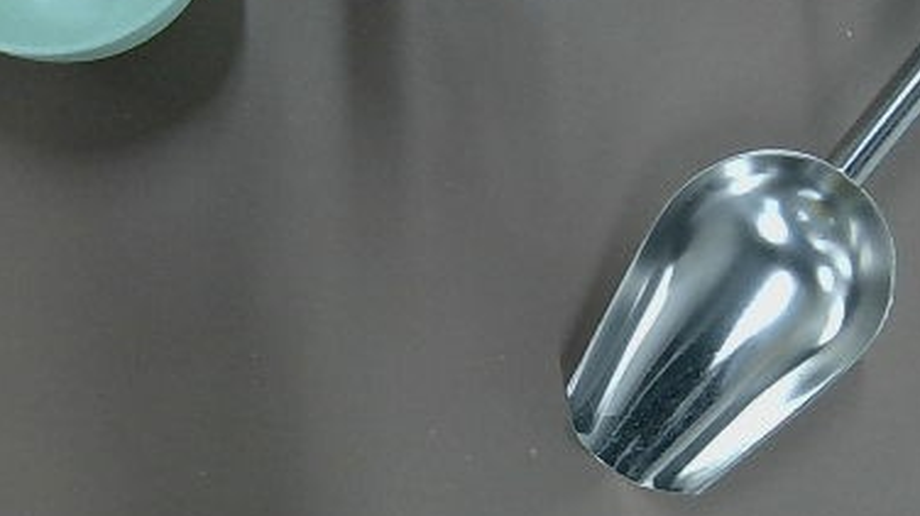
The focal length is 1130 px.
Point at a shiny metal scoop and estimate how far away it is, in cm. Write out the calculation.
Position in the image: (735, 333)
Edges: (737, 155), (891, 309)
Size in pixels = sqrt((891 - 737)^2 + (309 - 155)^2) = 218 px
Real size: about 8.6 cm
Distance from the camera = focal length * real size / size in pixels = 1130 * 8.6 / 218 = 44.6 cm
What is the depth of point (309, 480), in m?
0.48
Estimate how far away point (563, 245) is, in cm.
48.1
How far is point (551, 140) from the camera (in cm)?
48.2
